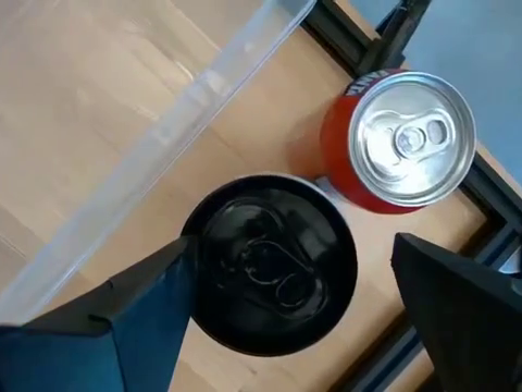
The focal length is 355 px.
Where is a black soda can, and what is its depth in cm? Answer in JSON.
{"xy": [270, 265], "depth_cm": 11.0}
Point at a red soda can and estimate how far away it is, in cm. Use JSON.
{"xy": [408, 136], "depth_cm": 13.9}
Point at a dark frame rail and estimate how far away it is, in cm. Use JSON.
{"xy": [500, 230], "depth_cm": 26.0}
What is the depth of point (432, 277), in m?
0.086
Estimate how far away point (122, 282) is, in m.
0.073
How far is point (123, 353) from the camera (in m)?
0.062
